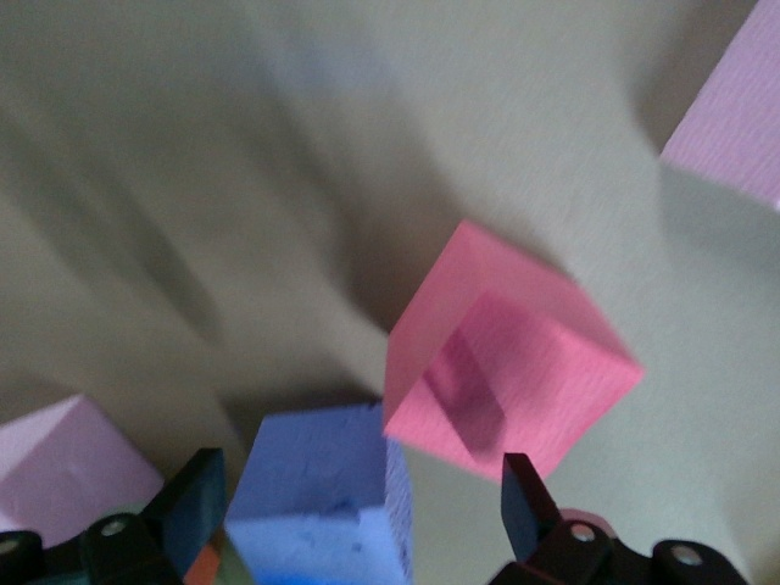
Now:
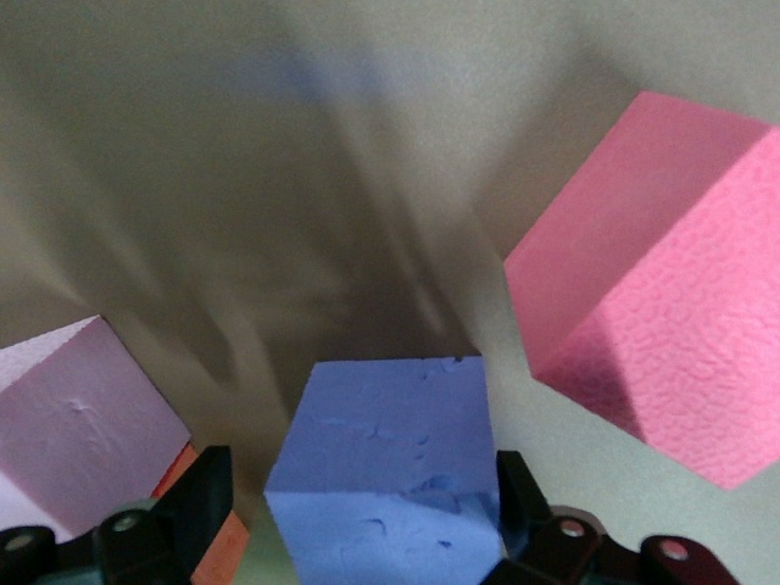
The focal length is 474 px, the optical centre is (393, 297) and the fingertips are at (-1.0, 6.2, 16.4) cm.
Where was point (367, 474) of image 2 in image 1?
[298, 501]
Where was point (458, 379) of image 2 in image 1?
[366, 423]
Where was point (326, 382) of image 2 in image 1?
[271, 433]
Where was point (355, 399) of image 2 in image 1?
[292, 444]
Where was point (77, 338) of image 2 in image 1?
[68, 416]
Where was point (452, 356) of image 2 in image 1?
[367, 403]
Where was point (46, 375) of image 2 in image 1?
[45, 446]
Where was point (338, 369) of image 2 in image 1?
[280, 422]
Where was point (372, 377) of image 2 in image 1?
[305, 426]
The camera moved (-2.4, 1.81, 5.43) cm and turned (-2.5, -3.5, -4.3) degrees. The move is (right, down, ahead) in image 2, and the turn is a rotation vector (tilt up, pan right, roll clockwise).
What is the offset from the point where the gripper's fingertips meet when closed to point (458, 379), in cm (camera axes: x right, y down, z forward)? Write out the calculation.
Match in image 1: (366, 423)
Lens distortion: small
With the camera's turn undone = (366, 423) rotated by (2.5, 3.5, 4.3) degrees = (387, 400)
Parallax in x = 387 - 458 = -71 px
Pixels from centre = 387 - 393 = -6 px
Depth = (focal length * move right - pixels from centre * move ahead) / parallax = (474 * (-2.4) - (-6) * 5.43) / (-71) = (-1137.6 - (-32.58)) / (-71) = -1105.02 / (-71) = 15.6 cm
Right of the camera = (x - centre x) * depth / focal length = (458 - 393) * 15.6 / 474 = 2.1 cm
Down from the camera = (y - centre y) * depth / focal length = (379 - 297) * 15.6 / 474 = 2.7 cm
Offset = (right, down, depth) - fingertips = (2.1, 2.7, 15.6) - (-1.0, 6.2, 16.4) = (3.1, -3.5, -0.8) cm
Would the fingertips close on that exact spot? no
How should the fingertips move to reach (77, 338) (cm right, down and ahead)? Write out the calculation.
Match in image 1: (68, 416)
Lens distortion: small
With the camera's turn undone = (68, 416) rotated by (2.5, 3.5, 4.3) degrees = (105, 368)
Parallax in y = 368 - 338 = 30 px
Pixels from centre = 368 - 297 = 71 px
Depth = (focal length * move down - pixels from centre * move ahead) / parallax = (474 * 1.81 - 71 * 5.43) / 30 = (857.94 - 385.53) / 30 = 472.41 / 30 = 15.7 cm
Right of the camera = (x - centre x) * depth / focal length = (77 - 393) * 15.7 / 474 = -10.5 cm
Down from the camera = (y - centre y) * depth / focal length = (338 - 297) * 15.7 / 474 = 1.4 cm
Offset = (right, down, depth) - fingertips = (-10.5, 1.4, 15.7) - (-1.0, 6.2, 16.4) = (-9.5, -4.8, -0.7) cm
Would the fingertips close on that exact spot? no
